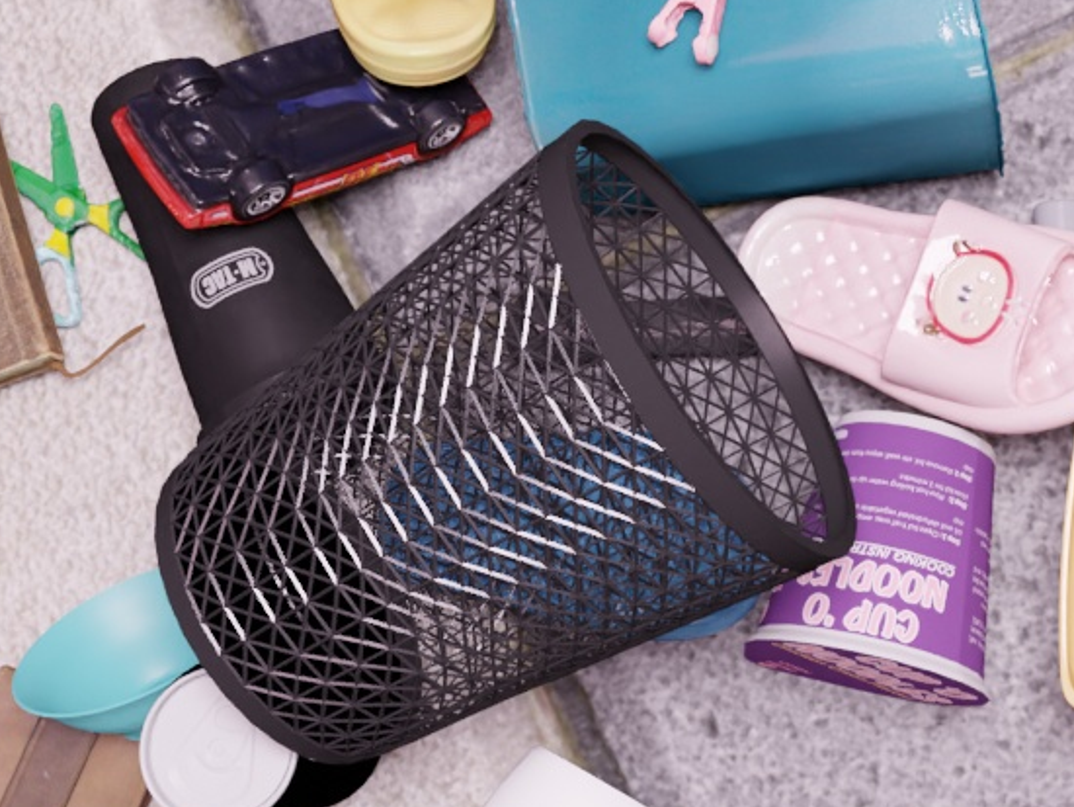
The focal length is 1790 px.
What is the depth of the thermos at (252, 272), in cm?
92.3
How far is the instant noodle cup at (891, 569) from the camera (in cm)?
89.3
